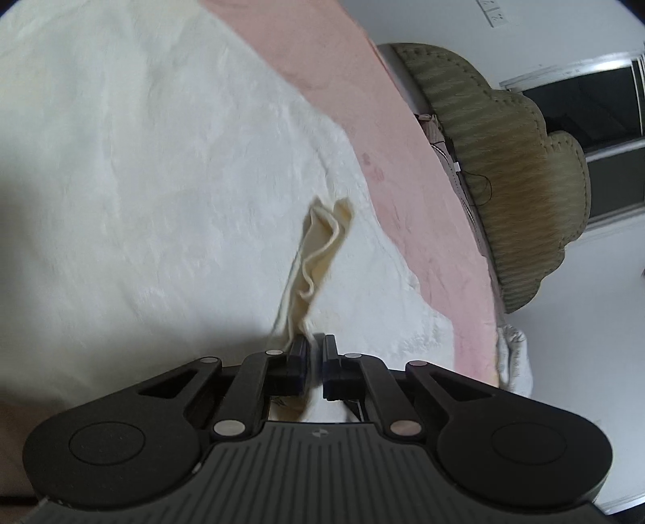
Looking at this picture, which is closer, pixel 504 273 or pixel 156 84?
pixel 156 84

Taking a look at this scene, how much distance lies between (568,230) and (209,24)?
6.977 ft

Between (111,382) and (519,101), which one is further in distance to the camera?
(519,101)

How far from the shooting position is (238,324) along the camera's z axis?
12.5 centimetres

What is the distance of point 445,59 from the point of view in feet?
3.399

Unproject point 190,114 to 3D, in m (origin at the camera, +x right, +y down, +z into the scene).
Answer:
(-0.060, -0.074, 0.120)

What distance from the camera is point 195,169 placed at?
0.119m

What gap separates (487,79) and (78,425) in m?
1.635

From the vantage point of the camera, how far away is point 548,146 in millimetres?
1136

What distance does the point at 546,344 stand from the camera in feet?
6.000

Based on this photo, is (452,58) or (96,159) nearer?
(96,159)

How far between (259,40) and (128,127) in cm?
14.6

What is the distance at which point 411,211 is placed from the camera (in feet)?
1.219

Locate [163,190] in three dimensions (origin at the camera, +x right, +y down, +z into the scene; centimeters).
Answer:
(-6.0, -3.2, 10.5)

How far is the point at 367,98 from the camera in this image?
33.8 cm

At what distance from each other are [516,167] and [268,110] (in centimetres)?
163.4

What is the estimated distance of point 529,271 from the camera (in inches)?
69.11
